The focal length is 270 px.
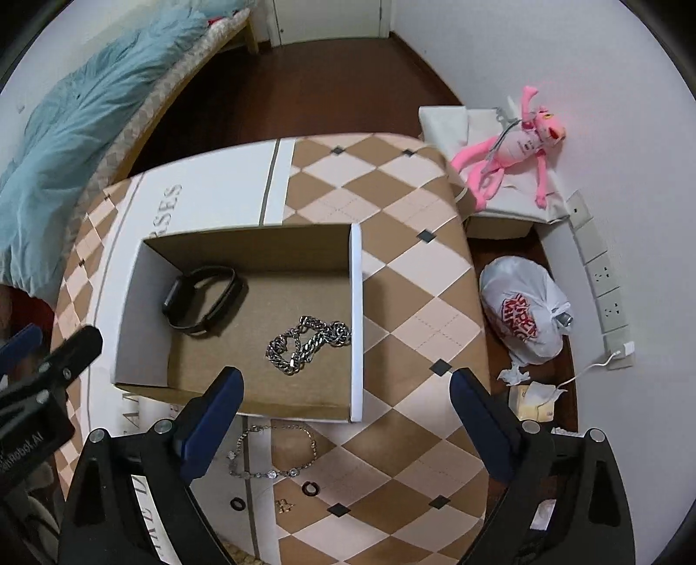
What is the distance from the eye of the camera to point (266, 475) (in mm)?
175

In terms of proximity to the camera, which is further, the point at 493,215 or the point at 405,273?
the point at 493,215

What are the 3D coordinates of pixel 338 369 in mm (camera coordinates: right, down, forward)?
(-6, 56, 203)

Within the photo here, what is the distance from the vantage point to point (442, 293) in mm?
222

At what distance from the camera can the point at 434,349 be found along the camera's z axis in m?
0.21

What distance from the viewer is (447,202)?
0.827 feet

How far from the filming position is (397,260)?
23.3cm

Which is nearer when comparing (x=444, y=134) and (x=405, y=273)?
(x=405, y=273)

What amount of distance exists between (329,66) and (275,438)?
1755mm

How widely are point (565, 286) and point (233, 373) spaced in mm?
795

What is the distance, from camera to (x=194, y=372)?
0.664ft

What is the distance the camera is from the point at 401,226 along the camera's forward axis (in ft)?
0.80

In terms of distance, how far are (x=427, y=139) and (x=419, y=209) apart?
0.58m

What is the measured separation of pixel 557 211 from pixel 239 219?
2.395 ft

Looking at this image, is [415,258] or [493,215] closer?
[415,258]

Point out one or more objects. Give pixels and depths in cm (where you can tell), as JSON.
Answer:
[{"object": "black wristband", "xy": [202, 301], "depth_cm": 22.2}, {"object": "silver chain", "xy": [308, 344]}, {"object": "cardboard box", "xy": [357, 322], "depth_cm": 14.4}]

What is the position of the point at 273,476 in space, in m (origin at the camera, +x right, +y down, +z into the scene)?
(-0.058, 0.145, 0.175)

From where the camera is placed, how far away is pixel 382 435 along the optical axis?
187 mm
